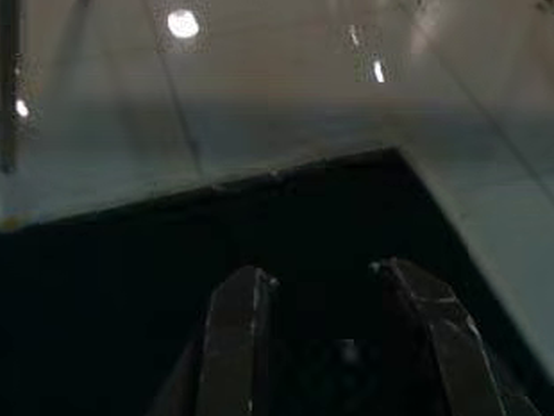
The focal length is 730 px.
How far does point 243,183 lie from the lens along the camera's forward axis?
1.117m

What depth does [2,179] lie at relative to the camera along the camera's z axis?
1118 mm

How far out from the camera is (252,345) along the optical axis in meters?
0.085

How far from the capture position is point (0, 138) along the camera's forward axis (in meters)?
1.091

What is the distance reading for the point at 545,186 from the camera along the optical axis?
1.146m

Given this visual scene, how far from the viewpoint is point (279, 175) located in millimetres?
1131

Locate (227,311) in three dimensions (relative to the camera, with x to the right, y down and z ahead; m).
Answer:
(-0.006, 0.013, 0.093)

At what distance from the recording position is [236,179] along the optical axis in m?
1.128

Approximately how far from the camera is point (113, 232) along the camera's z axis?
103.4 centimetres

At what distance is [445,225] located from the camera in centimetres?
107.5
